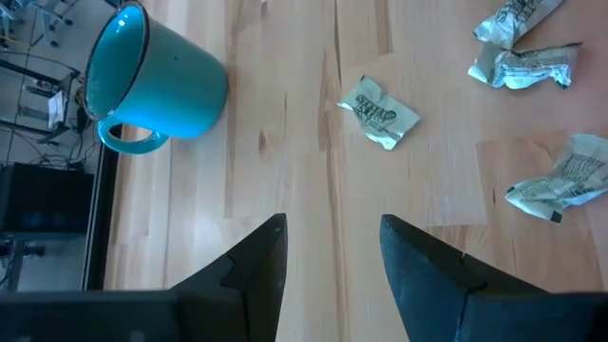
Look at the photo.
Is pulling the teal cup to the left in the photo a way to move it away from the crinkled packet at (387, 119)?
Yes.
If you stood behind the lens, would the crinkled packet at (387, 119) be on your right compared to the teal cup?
Yes.
